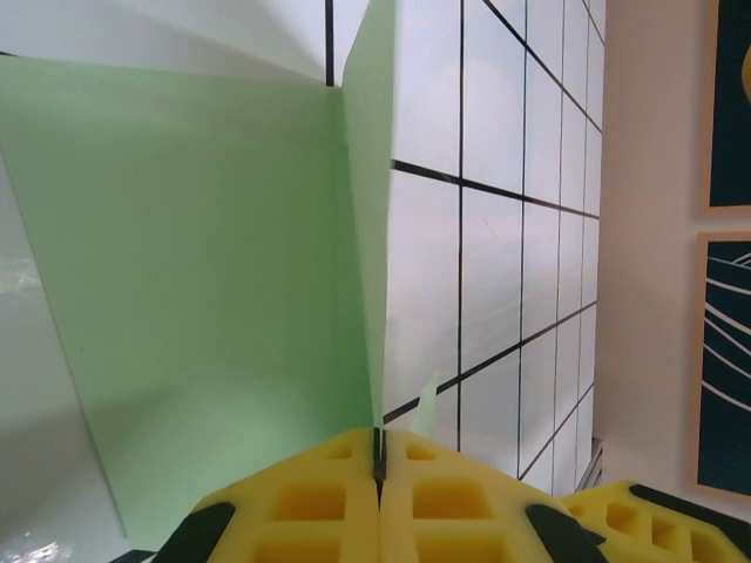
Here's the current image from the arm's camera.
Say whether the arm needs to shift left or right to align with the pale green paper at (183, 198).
left
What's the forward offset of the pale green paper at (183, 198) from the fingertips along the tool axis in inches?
1.5 in
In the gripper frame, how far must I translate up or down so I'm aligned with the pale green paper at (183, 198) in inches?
up: 1.7 in
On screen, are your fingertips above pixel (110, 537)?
yes
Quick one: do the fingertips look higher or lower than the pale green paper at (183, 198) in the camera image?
lower
